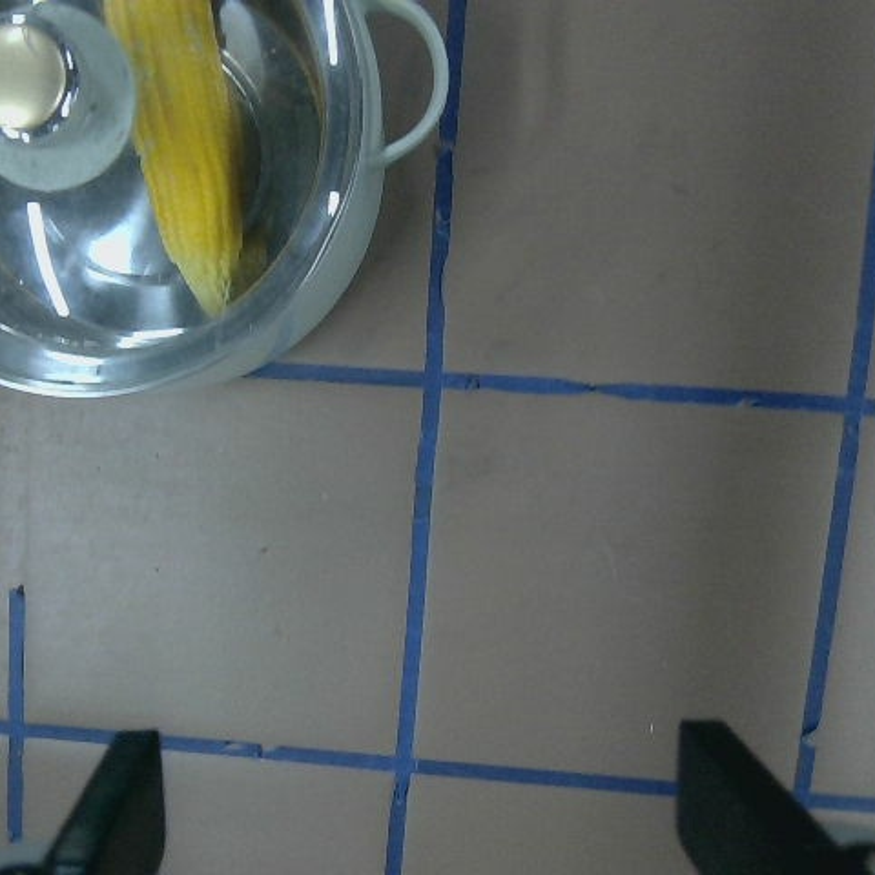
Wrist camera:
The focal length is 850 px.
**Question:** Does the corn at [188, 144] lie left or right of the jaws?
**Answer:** left

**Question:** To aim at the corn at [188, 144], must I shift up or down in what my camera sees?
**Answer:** up

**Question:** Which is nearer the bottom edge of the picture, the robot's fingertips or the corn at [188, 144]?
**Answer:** the robot's fingertips

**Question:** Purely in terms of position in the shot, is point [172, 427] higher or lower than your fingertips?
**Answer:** higher

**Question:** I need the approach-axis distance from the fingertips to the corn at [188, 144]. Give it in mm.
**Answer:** 257 mm

